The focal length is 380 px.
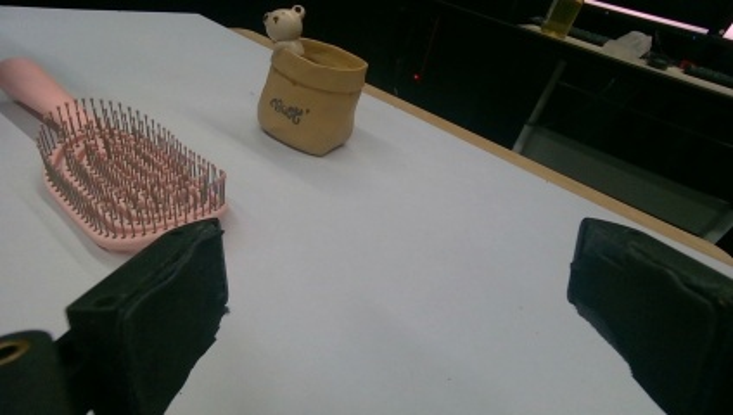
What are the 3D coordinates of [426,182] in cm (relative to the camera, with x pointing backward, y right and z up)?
(-33.3, 5.4, 2.2)

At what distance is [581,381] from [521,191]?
0.207 m

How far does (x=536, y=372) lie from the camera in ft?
0.634

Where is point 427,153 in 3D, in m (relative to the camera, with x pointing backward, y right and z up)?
(-0.389, 0.064, 0.056)

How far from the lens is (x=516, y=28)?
3.283ft

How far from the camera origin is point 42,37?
393 millimetres

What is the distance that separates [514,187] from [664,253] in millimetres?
315

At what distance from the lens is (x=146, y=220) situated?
0.197 metres

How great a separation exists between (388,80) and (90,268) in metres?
1.728

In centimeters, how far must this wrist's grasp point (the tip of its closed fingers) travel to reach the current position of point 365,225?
15.0

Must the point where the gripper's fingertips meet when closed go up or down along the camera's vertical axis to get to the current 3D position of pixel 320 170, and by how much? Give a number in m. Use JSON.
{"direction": "up", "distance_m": 0.037}

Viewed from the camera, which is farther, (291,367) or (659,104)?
(659,104)

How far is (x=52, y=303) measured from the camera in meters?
0.162

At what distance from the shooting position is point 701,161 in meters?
1.383

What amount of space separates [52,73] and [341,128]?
26.4 centimetres

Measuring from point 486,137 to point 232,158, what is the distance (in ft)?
5.297

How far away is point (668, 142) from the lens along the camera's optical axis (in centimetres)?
142.5

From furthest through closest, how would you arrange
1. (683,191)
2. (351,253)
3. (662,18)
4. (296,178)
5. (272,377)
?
(683,191), (662,18), (296,178), (351,253), (272,377)

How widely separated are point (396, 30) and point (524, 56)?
536 mm

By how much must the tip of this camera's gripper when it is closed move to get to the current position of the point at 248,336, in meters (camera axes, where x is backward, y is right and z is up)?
(-0.059, -0.063, -0.053)

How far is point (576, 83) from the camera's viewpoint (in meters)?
1.491

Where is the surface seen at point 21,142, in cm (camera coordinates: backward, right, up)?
(-24.5, -22.6, 4.2)

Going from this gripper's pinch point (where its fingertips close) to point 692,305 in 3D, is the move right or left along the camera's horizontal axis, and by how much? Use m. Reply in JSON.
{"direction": "right", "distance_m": 0.043}

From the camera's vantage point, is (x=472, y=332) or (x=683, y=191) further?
(x=683, y=191)

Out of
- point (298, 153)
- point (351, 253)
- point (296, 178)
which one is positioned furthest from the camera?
point (298, 153)

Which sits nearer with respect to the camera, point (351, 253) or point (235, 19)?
point (351, 253)

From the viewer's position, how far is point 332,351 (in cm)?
17.5
